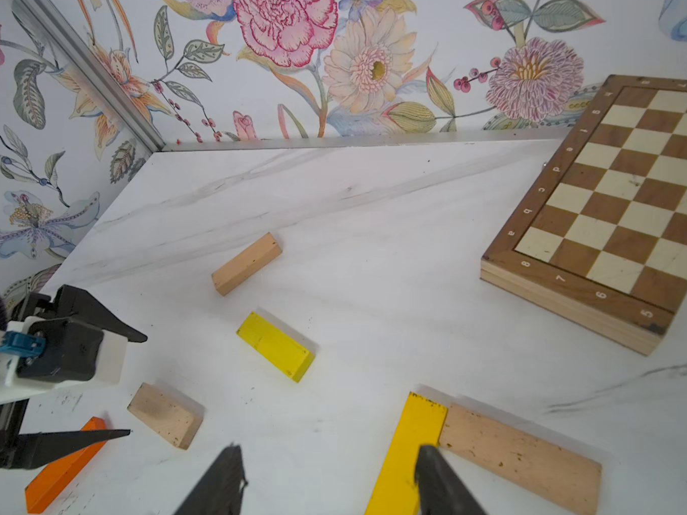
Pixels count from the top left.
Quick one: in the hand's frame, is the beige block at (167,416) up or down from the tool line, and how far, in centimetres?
Down 17.8 cm.

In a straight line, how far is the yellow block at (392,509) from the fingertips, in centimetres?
About 17.1 cm.

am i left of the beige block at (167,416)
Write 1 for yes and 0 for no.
0

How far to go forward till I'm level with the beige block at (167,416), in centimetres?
About 17.6 cm.

